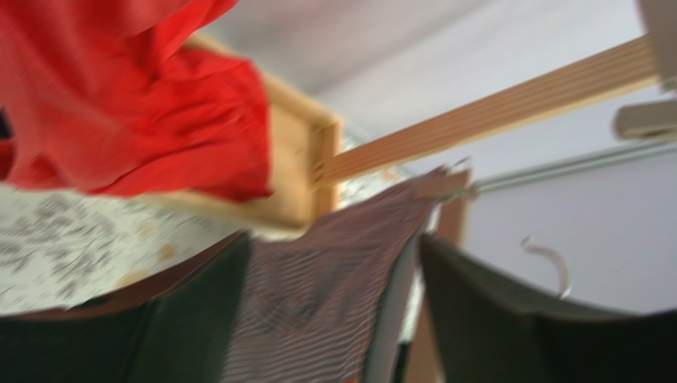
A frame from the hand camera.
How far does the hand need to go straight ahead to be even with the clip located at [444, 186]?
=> 123 mm.
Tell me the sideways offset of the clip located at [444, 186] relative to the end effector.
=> 96 mm to the right.
